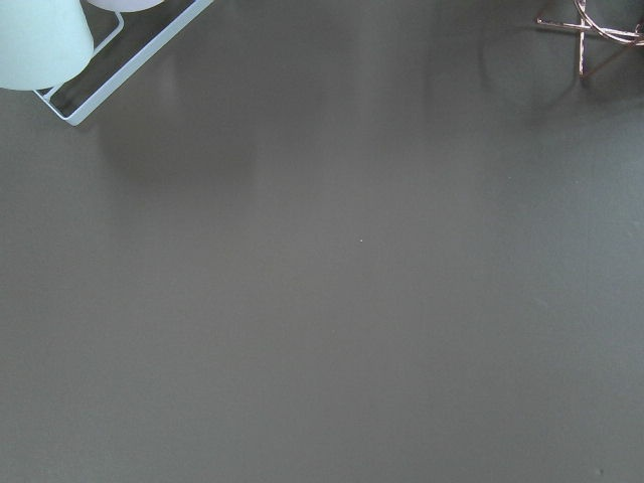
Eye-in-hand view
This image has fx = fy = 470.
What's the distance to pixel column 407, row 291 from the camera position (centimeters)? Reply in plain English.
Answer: Pixel column 407, row 291 sits about 36.6 cm away.
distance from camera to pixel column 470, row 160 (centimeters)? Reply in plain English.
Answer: About 37.7 cm from the camera.
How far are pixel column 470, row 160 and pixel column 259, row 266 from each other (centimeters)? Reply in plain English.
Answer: Around 18.9 cm, point to point.
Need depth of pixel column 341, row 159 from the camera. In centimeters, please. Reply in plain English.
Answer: Roughly 37.4 cm from the viewpoint.
